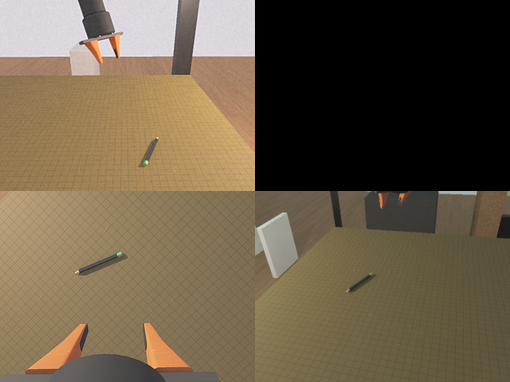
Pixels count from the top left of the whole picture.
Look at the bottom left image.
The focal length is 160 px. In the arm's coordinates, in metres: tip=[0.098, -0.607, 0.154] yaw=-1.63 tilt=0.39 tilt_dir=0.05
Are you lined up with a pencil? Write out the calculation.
Pencil: at (99, 262)
Spot straight below the gripper: (127, 296)
Offset right in the image ~ -0.061 m
Offset up in the image ~ 0.076 m
Image right, in the arm's axes = (cos(yaw), sin(yaw)) = (cos(-1.63), sin(-1.63)) = (-0.059, -0.998)
Image up, in the arm's axes = (-sin(yaw), cos(yaw)) = (0.998, -0.059)
Move = offset right * image right + offset up * image up = -0.061 * (-0.059, -0.998) + 0.076 * (0.998, -0.059) = (0.079, 0.056) m
New position = tip + move = (0.098, -0.607) + (0.079, 0.056) = (0.177, -0.551) m
Length of the move = sqrt(0.079**2 + 0.056**2) = 0.097 m
Lined up (within 0.02 m)? 0.097 >= 0.02, so no
